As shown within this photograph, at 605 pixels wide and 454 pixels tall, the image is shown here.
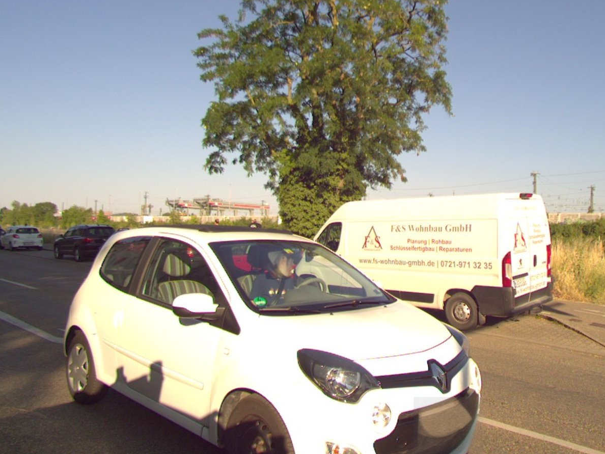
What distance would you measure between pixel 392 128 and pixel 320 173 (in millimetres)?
3898

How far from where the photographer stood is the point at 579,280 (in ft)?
39.7

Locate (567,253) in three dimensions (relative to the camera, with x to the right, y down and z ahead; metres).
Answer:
(7.25, 0.71, 13.18)

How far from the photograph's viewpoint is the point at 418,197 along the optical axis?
9815 millimetres

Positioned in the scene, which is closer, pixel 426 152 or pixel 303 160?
pixel 303 160

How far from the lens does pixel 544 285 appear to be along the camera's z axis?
935 cm

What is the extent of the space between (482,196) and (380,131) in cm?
1097

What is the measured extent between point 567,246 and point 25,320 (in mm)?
12499

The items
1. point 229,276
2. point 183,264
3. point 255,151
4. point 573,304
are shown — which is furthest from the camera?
point 255,151

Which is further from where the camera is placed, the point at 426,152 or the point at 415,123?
the point at 415,123

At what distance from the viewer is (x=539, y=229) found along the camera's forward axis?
9300mm

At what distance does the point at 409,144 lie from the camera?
68.0 feet

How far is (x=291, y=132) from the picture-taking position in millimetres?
24857

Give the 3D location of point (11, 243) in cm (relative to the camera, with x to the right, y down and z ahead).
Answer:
(-1682, 91, 3220)

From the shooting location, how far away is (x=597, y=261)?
48.4 feet

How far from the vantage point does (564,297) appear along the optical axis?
11.8 metres

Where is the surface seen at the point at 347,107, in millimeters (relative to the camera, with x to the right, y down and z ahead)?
(1889, -4828, 20869)

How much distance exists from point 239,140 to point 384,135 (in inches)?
254

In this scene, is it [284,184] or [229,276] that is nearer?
[229,276]

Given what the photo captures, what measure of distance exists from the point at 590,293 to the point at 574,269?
163cm

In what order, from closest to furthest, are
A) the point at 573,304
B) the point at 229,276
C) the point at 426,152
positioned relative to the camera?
1. the point at 229,276
2. the point at 573,304
3. the point at 426,152

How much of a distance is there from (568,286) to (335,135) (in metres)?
11.5

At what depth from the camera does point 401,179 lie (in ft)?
71.1
